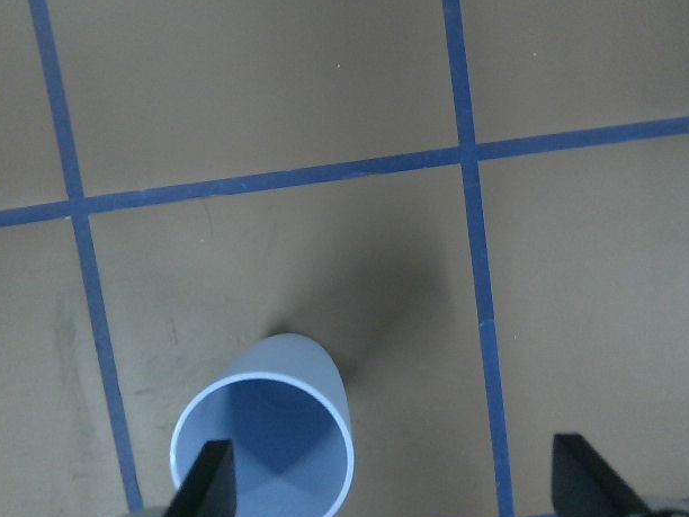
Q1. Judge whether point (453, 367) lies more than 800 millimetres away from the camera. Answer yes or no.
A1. no

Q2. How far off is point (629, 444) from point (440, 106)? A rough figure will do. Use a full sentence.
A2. A straight line from point (440, 106) to point (629, 444) would be 241 millimetres long.

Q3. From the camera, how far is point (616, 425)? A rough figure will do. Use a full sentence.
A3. Measured from the camera, point (616, 425) is 325 millimetres away.

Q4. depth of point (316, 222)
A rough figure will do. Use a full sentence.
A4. In camera coordinates, point (316, 222) has a depth of 312 millimetres.

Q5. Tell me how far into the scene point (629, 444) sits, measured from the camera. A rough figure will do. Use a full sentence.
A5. Point (629, 444) sits 327 millimetres from the camera.

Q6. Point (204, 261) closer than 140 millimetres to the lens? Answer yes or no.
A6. no

